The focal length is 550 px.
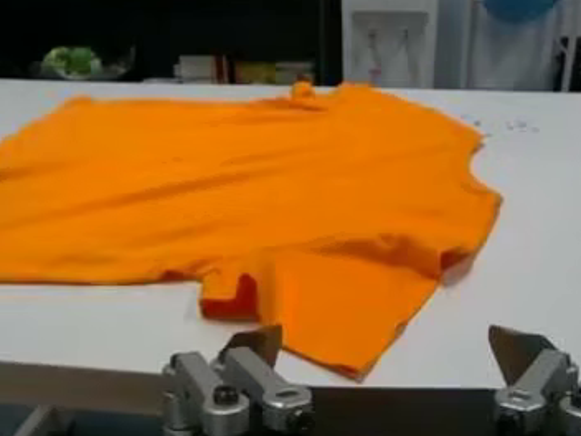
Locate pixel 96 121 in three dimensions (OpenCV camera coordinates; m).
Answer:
(-0.241, -0.122, 0.718)

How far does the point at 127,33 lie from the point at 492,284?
2.20 metres

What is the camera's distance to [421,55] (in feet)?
5.62

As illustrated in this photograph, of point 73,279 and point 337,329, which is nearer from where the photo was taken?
point 337,329

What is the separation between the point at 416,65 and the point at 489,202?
1370 millimetres

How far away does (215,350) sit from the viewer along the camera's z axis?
1.092ft

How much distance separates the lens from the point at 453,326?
0.34m

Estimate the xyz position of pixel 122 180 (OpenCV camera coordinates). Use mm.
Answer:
(-162, -36, 557)

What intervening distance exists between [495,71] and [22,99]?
5.602ft

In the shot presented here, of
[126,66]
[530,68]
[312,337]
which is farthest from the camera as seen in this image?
[126,66]

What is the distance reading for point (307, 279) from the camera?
38.7cm

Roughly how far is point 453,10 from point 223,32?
0.89 m

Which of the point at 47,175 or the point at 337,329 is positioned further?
the point at 47,175

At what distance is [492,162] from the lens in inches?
22.01

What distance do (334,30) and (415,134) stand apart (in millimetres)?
1544

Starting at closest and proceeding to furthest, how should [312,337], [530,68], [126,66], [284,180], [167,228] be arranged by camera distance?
1. [312,337]
2. [167,228]
3. [284,180]
4. [530,68]
5. [126,66]

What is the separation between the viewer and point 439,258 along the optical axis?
0.38 metres

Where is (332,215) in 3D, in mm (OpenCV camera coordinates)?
(38, -2, 474)

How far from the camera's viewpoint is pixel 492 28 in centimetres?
194.3

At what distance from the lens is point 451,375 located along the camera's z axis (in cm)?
30.3

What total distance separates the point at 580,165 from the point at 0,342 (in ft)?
1.74

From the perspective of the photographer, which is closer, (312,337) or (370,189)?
(312,337)

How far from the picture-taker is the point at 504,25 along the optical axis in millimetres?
1924
